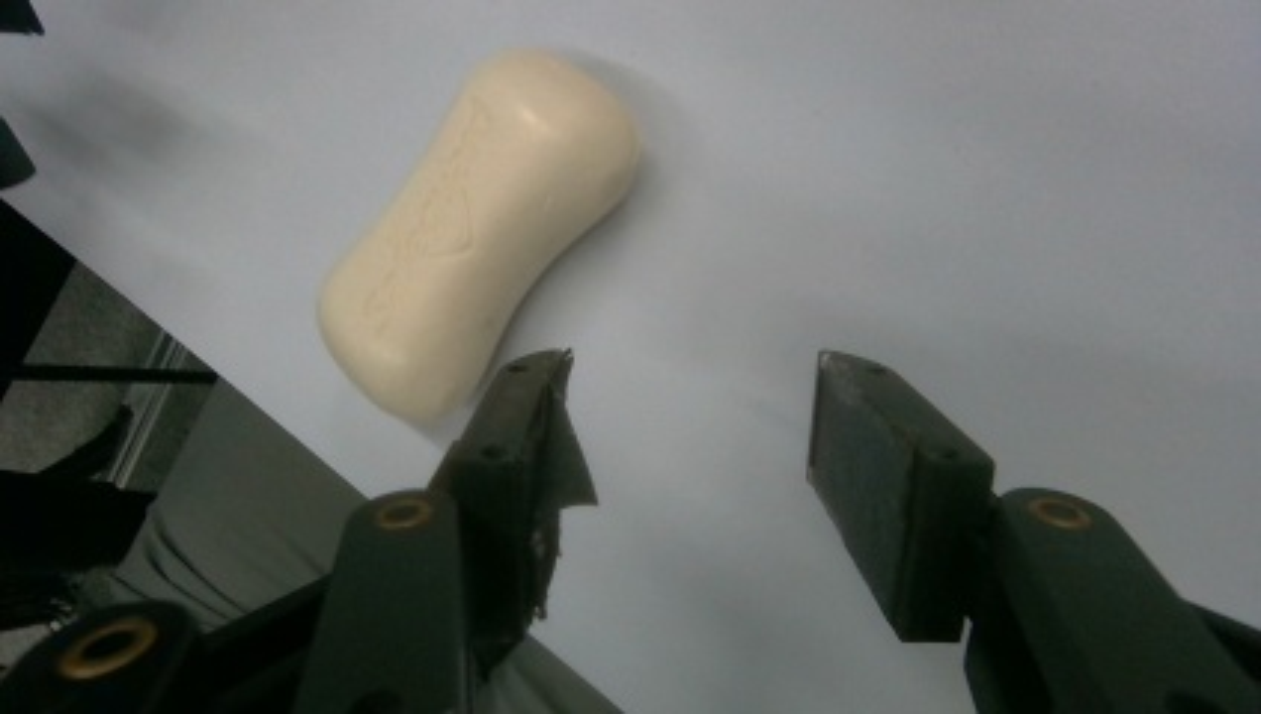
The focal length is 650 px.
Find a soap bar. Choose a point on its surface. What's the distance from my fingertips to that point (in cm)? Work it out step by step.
Where the fingertips would meet: at (680, 394), depth ~ 11.2 cm
Soap bar: at (480, 224), depth ~ 15.0 cm
Forward = object depth - fingertip depth = 15.0 - 11.2 = 3.8 cm
Right of the fingertips ~ -4.3 cm
Down from the fingertips ~ -3.7 cm
Total distance = sqrt(forward**2 + right**2 + down**2) = sqrt(3.8**2 + (-4.3)**2 + (-3.7)**2) = 6.8 cm
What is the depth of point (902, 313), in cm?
13.6
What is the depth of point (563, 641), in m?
0.154
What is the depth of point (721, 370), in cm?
14.7
